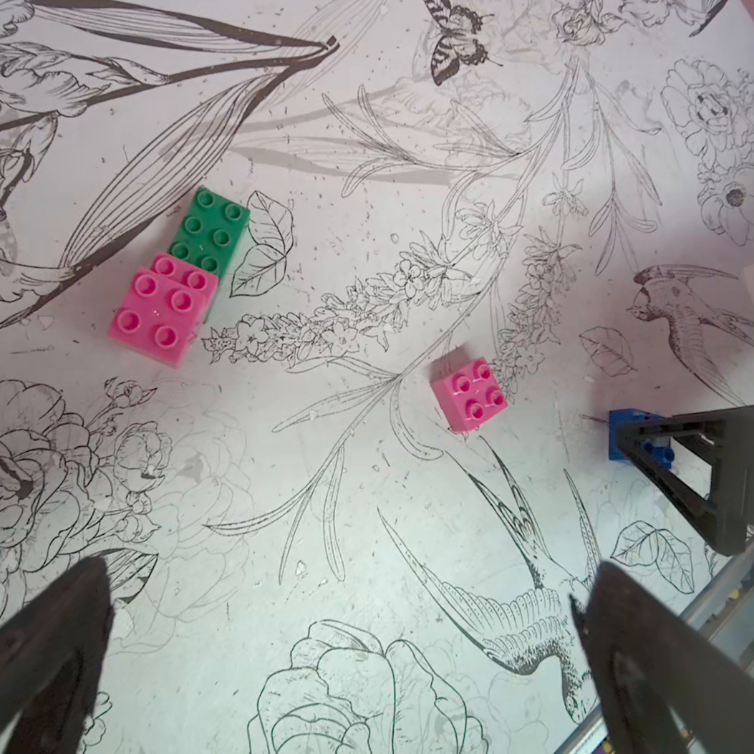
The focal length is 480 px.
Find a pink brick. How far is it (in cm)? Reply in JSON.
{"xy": [470, 394], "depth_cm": 28.4}
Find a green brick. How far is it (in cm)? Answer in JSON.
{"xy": [217, 218], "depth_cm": 26.6}
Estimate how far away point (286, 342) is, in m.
0.280
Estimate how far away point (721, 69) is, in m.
0.457
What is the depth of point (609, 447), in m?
0.321
